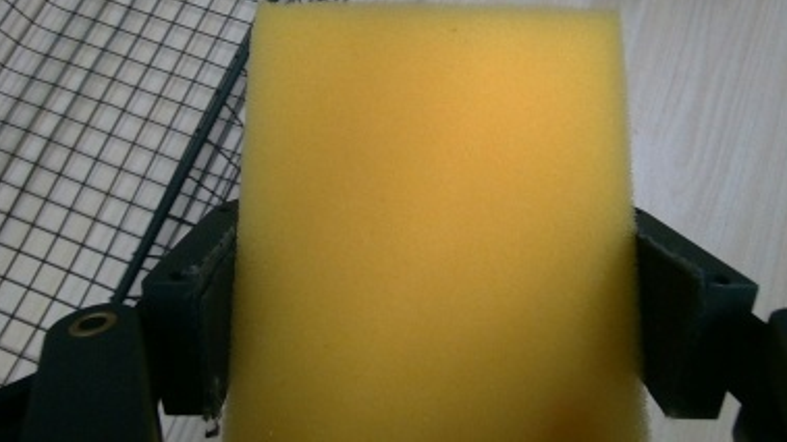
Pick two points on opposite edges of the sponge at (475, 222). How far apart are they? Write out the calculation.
Physical size ≈ 6.6 cm
Endpoints: (239, 222), (632, 222)
Apparent size = 632 - 239 = 393 px
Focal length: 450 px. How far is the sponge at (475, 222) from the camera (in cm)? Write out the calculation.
Depth = focal length × physical size / apparent size = 450 × 6.6 / 393 = 7.6 cm
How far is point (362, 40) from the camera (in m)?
0.074
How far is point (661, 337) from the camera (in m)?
0.072
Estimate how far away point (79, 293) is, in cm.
20.1
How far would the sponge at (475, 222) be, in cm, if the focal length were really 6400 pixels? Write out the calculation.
Depth = focal length × physical size / apparent size = 6400 × 6.6 / 393 = 107.5 cm
